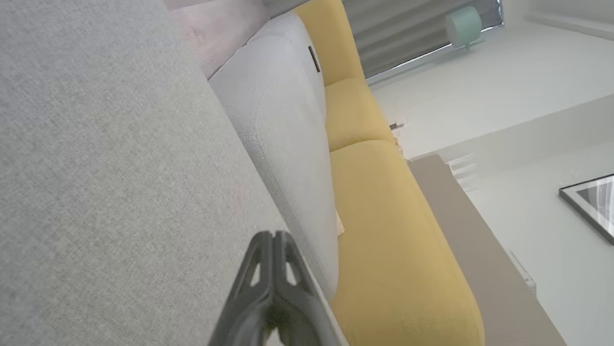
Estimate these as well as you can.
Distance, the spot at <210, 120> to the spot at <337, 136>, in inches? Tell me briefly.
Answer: My estimate is 63.1 inches.
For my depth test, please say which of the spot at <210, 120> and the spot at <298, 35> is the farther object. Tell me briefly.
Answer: That's the spot at <298, 35>.
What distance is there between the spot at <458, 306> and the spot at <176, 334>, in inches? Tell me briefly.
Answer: About 33.0 inches apart.
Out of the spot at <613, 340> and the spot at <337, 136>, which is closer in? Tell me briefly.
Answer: Going with the spot at <613, 340>.
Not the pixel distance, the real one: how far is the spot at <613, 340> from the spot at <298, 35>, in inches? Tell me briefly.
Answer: It's about 75.4 inches.
